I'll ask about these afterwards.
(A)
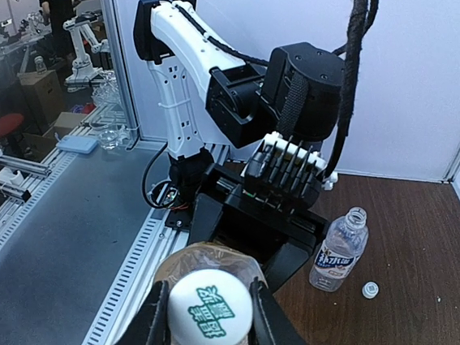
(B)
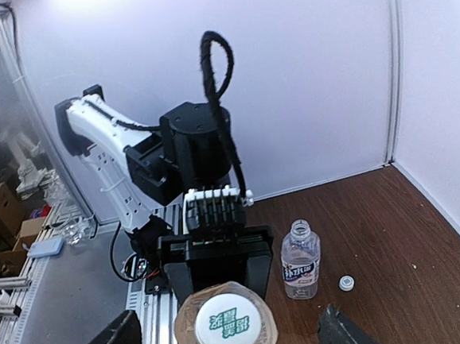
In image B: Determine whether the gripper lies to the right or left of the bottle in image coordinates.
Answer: left
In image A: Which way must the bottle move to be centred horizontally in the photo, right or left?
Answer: left
